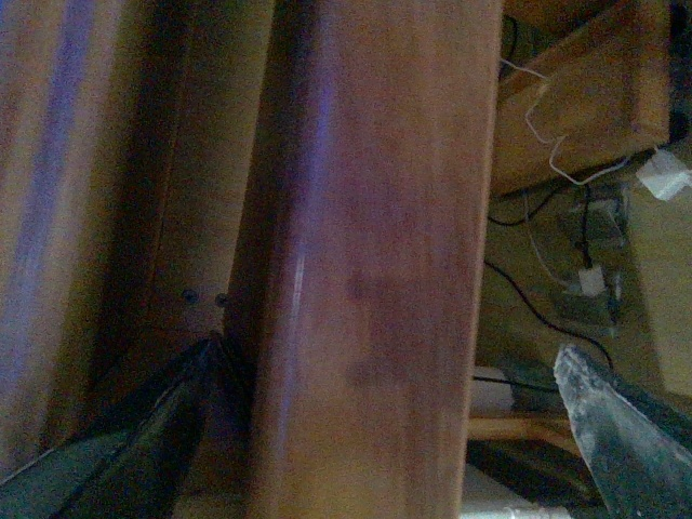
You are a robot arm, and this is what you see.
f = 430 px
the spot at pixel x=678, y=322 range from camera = 67.0 centimetres
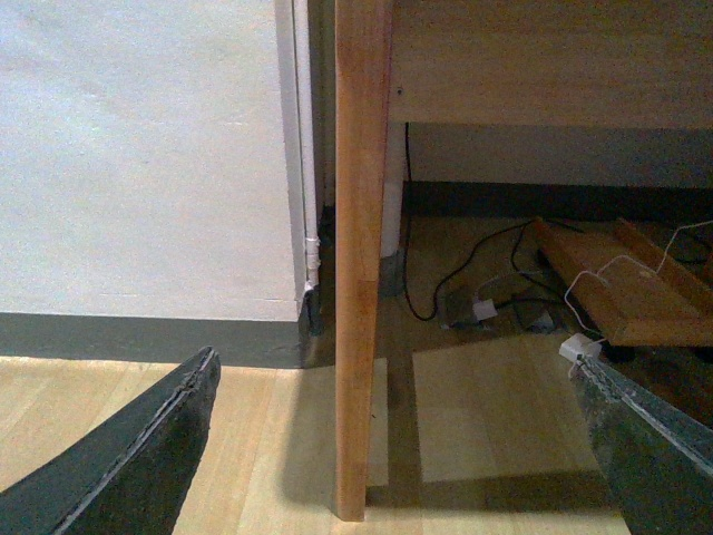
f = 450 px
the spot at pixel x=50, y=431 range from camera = 73.9 centimetres
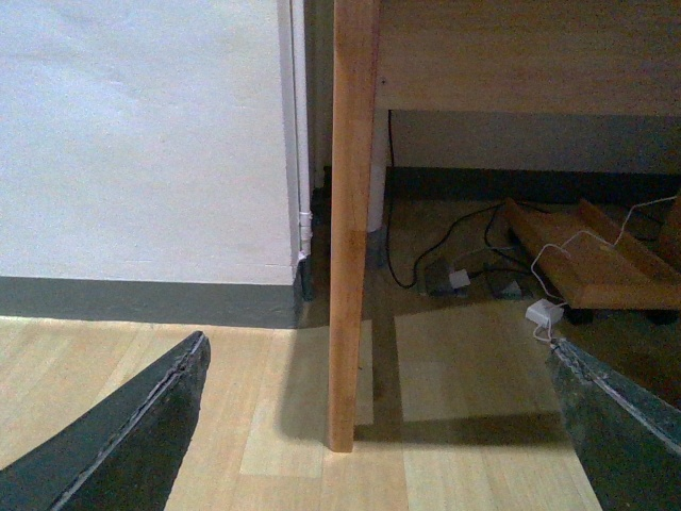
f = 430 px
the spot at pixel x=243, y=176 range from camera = 71.7 centimetres
